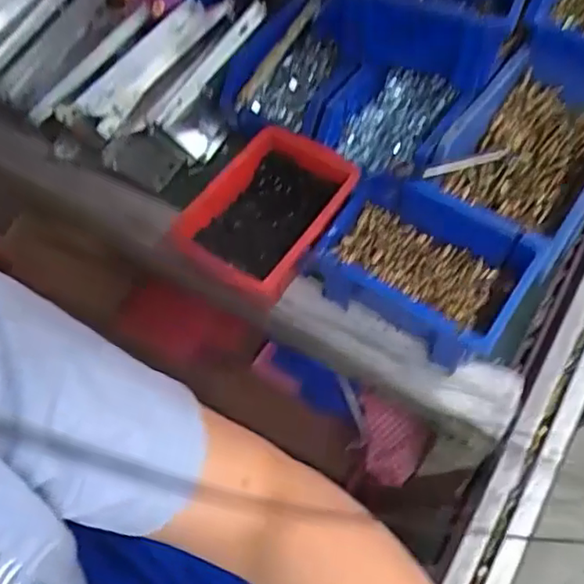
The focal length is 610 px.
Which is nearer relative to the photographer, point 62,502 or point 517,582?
point 62,502

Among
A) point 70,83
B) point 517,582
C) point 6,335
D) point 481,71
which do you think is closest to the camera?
point 6,335

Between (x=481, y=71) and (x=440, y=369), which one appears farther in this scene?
(x=481, y=71)

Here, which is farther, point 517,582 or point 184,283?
point 184,283

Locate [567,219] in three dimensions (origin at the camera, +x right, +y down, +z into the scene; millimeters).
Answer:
(200, -52, 443)

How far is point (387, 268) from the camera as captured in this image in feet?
1.58

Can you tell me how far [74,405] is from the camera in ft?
0.78

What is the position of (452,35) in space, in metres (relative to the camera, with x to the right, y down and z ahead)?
(0.131, -0.209, 0.499)

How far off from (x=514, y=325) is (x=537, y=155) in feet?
0.53

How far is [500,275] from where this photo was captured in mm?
467

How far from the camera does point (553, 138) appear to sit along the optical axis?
0.53 metres

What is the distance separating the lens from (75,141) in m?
0.58

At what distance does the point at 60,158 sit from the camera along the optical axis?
58.6cm

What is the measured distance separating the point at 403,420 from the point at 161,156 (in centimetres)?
34.2

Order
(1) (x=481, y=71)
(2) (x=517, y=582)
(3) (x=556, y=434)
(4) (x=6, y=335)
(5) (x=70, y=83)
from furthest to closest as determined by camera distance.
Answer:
(5) (x=70, y=83) > (1) (x=481, y=71) > (3) (x=556, y=434) > (2) (x=517, y=582) > (4) (x=6, y=335)

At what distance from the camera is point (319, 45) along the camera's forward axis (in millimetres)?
618

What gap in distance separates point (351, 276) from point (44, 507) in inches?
10.80

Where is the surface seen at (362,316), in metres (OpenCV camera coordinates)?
(0.057, 0.020, 0.497)

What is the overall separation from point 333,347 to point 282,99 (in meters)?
0.25

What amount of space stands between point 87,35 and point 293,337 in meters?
0.46

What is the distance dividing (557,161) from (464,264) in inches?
5.53

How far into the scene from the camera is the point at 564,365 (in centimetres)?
50.1

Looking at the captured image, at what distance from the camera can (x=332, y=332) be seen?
497 millimetres
